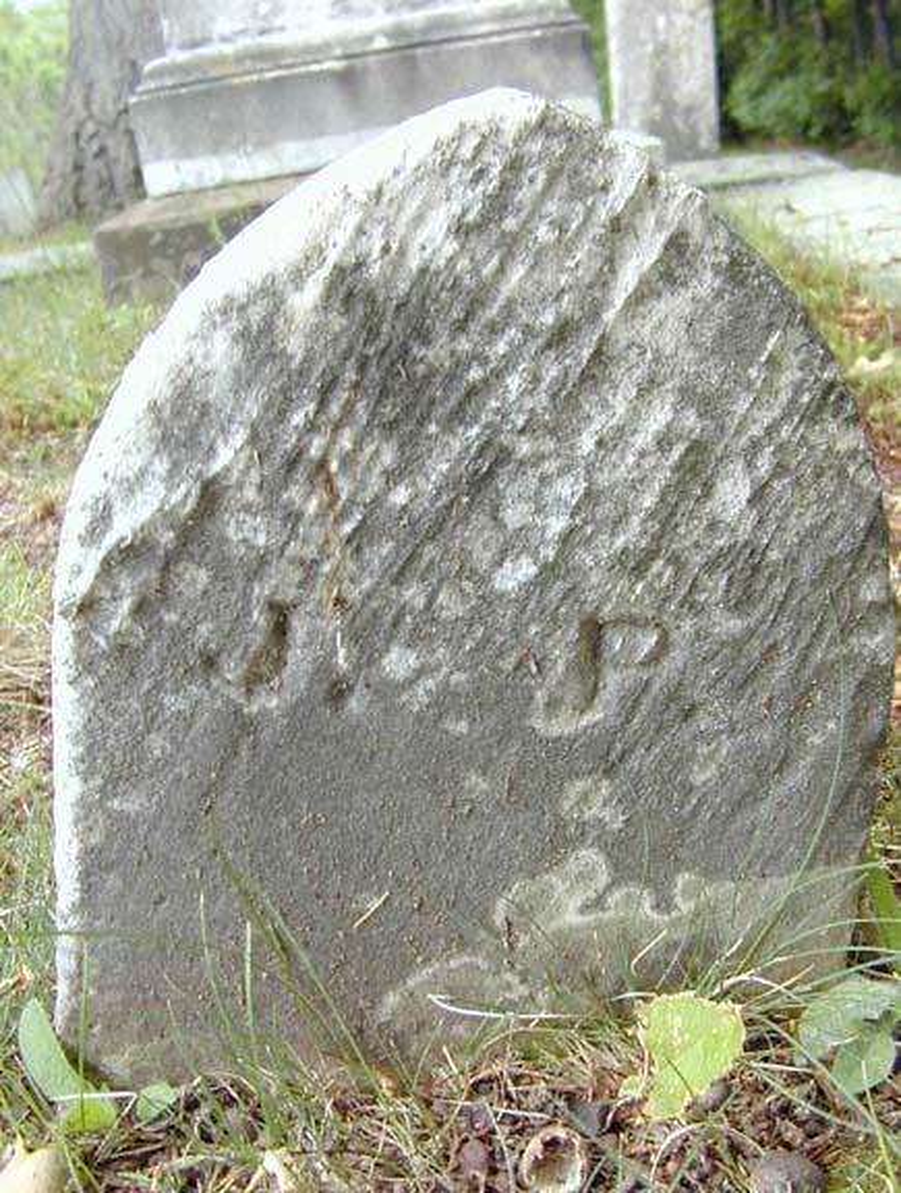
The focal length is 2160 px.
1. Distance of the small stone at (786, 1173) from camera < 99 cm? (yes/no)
Yes
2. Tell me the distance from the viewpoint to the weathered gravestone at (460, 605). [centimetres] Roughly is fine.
75 cm
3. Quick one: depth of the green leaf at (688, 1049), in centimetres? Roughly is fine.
74 cm
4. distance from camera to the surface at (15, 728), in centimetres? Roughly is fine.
109 cm
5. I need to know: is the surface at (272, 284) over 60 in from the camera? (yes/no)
No
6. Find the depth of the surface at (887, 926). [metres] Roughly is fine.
0.81 m
